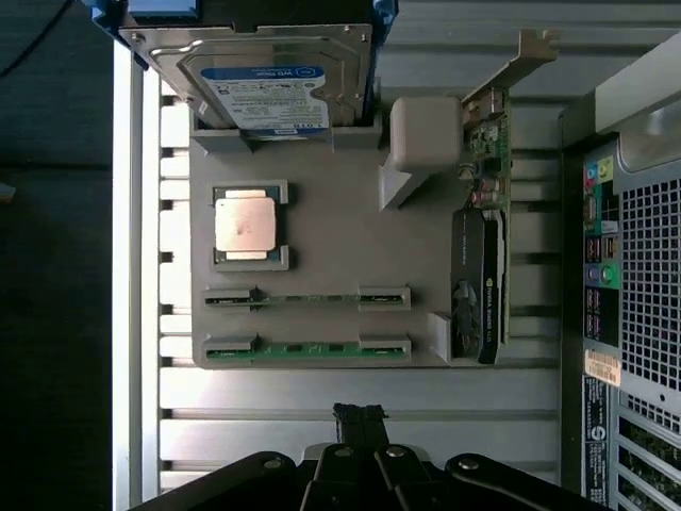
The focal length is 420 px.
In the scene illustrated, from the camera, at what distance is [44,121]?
3.864 feet

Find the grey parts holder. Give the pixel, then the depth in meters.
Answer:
(341, 245), 0.309 meters

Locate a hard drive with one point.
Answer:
(261, 89)

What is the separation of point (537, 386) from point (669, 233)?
147mm

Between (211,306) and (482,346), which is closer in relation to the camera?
(482,346)

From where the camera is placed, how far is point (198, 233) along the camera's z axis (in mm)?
312

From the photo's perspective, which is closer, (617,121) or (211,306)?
(617,121)

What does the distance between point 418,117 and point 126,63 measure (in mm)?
262

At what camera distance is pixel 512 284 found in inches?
12.48

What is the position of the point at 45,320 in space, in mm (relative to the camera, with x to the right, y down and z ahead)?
(-825, 170, 1161)

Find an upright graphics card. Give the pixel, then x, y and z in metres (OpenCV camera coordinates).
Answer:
(479, 267), at (0.080, 0.004, 0.240)

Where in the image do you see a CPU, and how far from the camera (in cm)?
(247, 224), 29.6 cm

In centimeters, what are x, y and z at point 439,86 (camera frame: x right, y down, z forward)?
(7.6, -13.2, 31.8)

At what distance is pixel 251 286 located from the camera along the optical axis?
0.309 meters

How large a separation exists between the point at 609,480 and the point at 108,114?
134.1 cm

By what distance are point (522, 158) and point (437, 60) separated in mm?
99

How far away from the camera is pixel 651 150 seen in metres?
0.235

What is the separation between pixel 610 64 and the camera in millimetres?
318

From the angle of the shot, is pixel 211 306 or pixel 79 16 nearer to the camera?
pixel 211 306

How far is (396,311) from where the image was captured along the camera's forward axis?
0.308 metres

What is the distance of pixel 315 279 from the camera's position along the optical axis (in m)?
0.309
